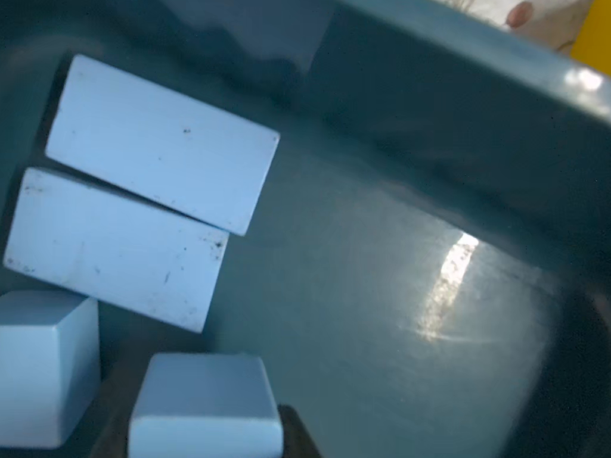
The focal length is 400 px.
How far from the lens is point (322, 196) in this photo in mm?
118

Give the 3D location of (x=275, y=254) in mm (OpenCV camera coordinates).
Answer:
(-10, 7, 118)

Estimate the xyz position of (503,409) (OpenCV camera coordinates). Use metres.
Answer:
(0.055, 0.048, 0.136)

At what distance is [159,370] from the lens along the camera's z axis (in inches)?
3.53

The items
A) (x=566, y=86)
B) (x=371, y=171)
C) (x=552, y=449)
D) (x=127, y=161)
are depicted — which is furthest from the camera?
(x=552, y=449)

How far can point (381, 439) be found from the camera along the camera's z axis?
133mm

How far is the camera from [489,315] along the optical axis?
131 millimetres

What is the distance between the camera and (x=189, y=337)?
119 millimetres

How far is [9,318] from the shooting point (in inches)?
3.42

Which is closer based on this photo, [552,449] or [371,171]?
[371,171]

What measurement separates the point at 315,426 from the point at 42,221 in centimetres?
9.8

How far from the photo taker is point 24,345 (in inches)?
3.33

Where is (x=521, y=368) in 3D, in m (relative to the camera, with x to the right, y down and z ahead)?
(0.059, 0.037, 0.135)

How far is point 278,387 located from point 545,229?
0.084 m

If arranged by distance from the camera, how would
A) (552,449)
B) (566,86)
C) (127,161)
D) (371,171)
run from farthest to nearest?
(552,449), (371,171), (127,161), (566,86)

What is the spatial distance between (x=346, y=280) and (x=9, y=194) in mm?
103

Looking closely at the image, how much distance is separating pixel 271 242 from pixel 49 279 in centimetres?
6.3

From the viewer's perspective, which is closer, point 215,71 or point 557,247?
point 215,71

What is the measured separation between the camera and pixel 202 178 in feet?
0.333

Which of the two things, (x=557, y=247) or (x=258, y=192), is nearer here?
(x=258, y=192)

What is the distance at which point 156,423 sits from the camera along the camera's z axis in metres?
0.072

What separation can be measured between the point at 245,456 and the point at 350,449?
6.4 cm

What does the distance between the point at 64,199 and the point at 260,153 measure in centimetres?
5.3
